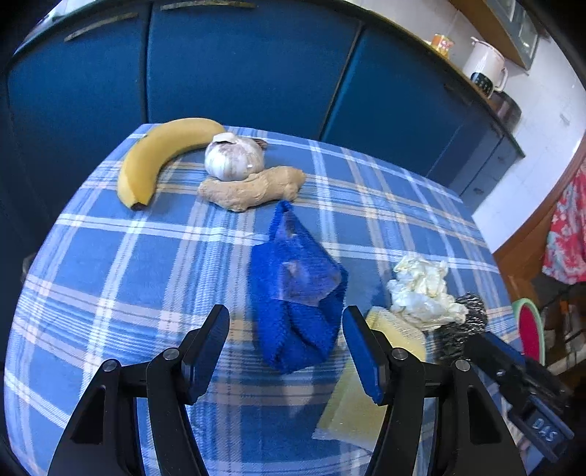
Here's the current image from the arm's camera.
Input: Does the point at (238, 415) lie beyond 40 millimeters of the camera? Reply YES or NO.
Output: YES
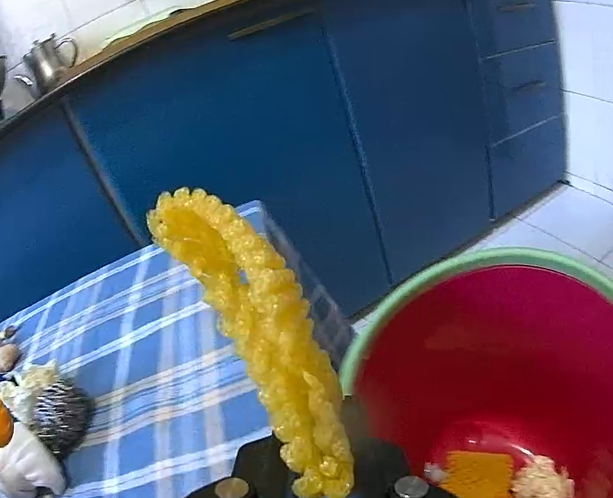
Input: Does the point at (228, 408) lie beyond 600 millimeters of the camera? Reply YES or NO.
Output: NO
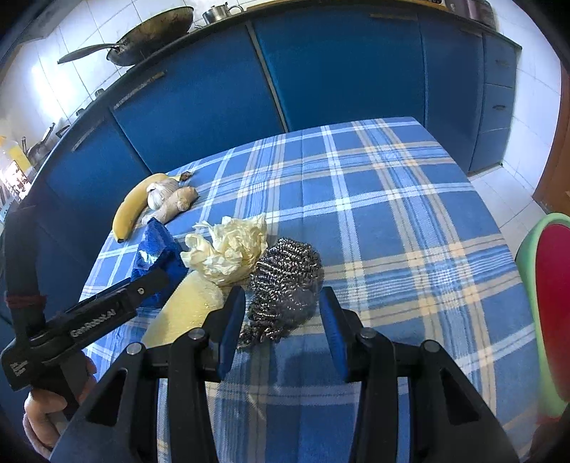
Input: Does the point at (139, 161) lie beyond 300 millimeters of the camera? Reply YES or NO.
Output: YES
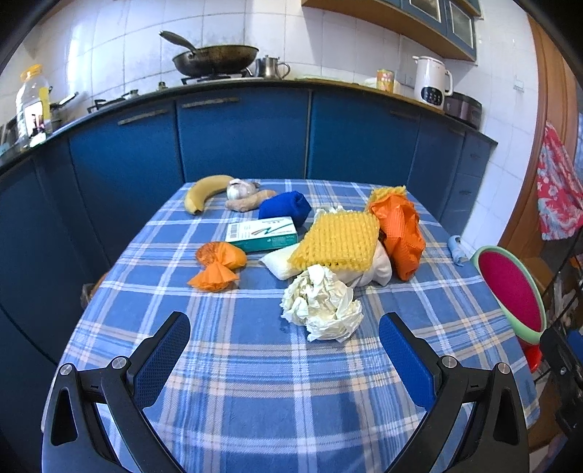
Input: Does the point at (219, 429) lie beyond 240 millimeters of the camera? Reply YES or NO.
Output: NO
